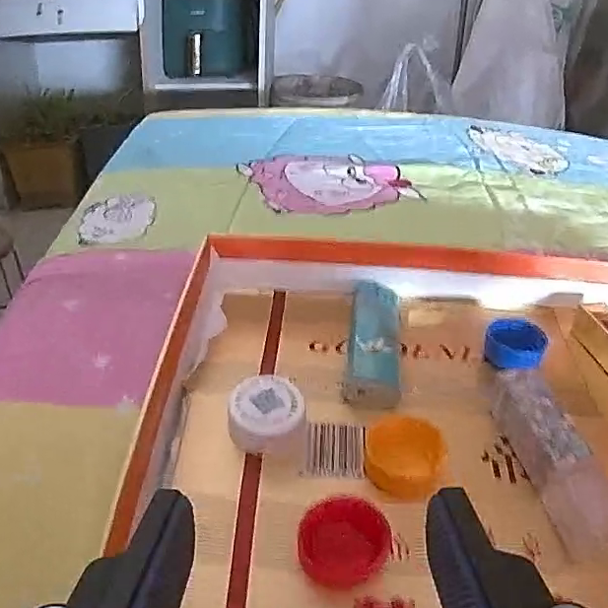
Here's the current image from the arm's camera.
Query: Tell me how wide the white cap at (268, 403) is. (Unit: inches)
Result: 1.1 in
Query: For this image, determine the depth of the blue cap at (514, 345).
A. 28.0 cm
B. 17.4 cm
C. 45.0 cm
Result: A
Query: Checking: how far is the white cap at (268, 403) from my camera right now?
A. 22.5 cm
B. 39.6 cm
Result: A
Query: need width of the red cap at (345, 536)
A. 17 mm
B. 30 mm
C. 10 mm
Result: B
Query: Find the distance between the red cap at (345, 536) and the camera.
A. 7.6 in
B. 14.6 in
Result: A
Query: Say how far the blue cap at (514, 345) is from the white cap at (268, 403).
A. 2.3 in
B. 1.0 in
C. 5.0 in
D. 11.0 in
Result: C
